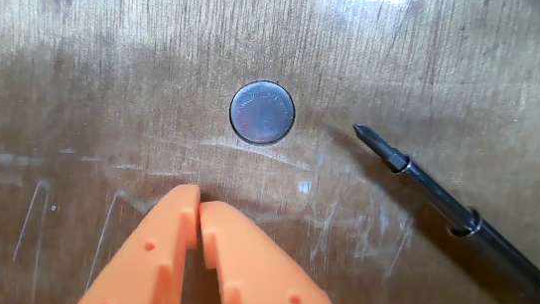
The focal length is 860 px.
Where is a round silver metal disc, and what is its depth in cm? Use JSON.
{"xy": [262, 112], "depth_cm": 15.8}
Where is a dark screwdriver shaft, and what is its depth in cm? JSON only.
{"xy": [447, 207], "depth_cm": 15.6}
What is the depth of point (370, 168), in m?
0.160
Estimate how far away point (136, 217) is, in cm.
16.1
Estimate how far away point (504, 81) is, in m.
0.159
